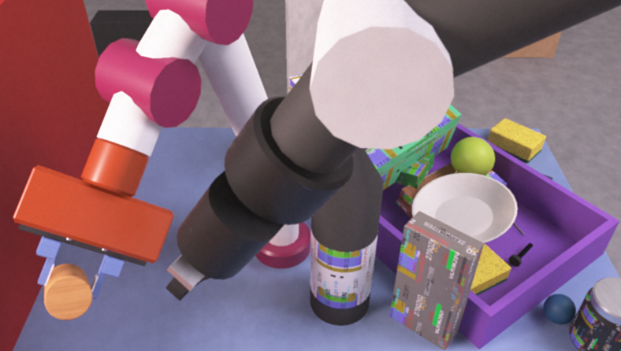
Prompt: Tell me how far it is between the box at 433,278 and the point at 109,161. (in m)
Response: 0.418

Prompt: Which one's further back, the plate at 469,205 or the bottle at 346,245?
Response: plate

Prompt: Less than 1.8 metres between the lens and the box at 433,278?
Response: Yes

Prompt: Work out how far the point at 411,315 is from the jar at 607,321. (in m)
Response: 0.245

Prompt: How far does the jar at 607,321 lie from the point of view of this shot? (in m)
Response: 0.721

